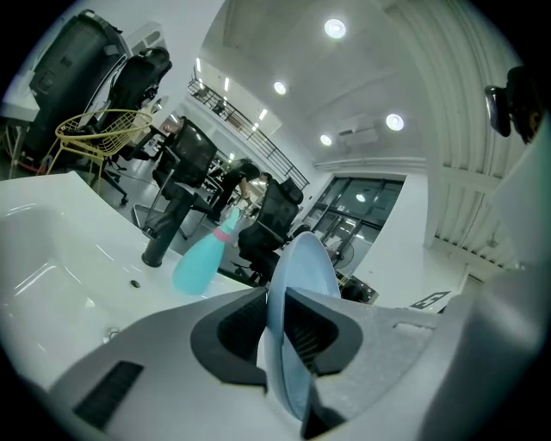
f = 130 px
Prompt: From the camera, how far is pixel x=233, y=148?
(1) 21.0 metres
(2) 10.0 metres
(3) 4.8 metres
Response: 3

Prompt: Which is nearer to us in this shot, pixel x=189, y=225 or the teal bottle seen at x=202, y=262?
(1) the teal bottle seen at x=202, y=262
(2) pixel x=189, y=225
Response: 1

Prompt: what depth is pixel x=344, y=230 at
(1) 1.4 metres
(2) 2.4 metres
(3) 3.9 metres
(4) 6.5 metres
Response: 3

